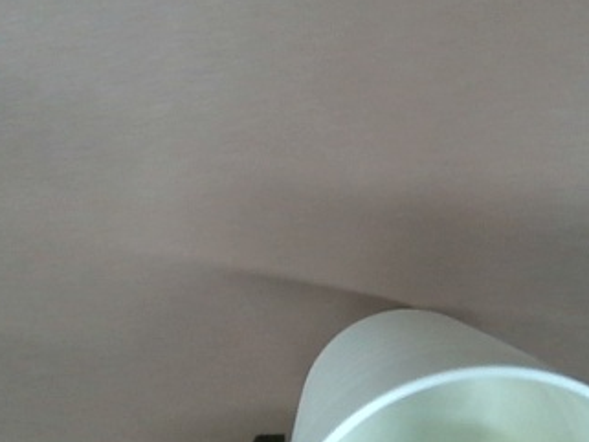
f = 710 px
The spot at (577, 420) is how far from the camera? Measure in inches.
Roughly 6.6 inches.
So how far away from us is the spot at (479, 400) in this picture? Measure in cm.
Looks like 19.7 centimeters.
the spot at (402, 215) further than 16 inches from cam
No.
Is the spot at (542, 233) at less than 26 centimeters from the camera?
Yes.
